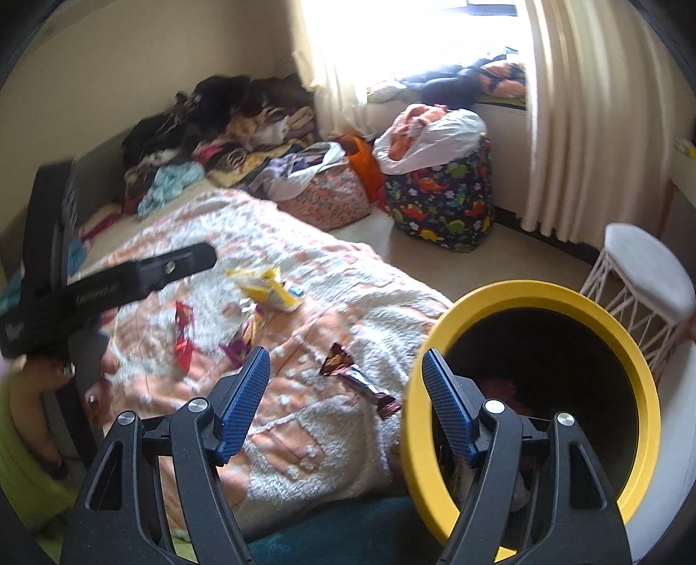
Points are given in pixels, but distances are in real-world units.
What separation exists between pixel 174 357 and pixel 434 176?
0.997m

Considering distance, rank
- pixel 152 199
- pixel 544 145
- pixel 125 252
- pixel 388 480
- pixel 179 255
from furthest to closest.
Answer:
pixel 152 199, pixel 544 145, pixel 125 252, pixel 388 480, pixel 179 255

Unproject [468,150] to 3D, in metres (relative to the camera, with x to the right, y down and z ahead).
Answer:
(0.461, -0.511, 0.840)

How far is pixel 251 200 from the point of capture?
2.117ft

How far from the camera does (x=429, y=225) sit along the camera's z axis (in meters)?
1.109

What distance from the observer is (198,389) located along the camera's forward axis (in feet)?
0.740

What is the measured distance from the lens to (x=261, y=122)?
1.396 m

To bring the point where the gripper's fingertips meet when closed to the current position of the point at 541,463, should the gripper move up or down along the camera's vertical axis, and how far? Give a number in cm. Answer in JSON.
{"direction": "down", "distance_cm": 2.2}

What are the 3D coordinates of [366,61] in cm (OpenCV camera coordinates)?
(13.1, -147.4, 129.4)

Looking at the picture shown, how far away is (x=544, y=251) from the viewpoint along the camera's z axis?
100.8 centimetres

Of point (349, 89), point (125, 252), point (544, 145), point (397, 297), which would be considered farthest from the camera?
point (349, 89)

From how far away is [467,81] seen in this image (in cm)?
86.9

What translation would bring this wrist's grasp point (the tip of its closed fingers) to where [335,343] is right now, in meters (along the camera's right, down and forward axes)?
(-0.011, 0.015, 0.105)

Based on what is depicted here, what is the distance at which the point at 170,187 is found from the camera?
1.088 m

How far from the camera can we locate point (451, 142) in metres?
0.826

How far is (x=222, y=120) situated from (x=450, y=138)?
1.347 meters

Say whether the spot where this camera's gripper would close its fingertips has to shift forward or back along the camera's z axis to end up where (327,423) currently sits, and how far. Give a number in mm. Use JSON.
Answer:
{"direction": "forward", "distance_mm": 75}

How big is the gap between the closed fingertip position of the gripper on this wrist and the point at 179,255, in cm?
11.0

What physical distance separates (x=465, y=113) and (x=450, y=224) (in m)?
0.492

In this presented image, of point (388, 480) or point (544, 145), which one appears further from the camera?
point (544, 145)

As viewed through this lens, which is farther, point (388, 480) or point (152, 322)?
point (152, 322)

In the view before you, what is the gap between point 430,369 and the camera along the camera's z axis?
0.351 ft

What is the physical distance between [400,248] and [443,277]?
0.281 meters

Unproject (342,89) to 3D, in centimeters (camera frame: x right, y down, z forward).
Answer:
(-2.2, -119.0, 130.2)

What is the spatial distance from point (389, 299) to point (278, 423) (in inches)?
6.69

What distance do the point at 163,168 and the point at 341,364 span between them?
157.7cm

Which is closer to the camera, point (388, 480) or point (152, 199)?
point (388, 480)
